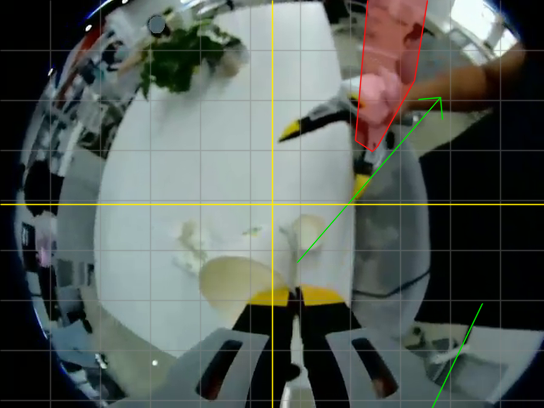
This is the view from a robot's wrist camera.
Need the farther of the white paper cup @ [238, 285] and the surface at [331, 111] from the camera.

surface at [331, 111]

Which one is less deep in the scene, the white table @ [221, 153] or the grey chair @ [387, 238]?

grey chair

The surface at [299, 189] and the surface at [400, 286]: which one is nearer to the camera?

surface at [400, 286]

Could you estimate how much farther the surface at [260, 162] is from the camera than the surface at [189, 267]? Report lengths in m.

0.094

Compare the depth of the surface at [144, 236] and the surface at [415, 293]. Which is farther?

surface at [144, 236]

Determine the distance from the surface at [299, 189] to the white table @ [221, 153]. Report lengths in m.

0.259

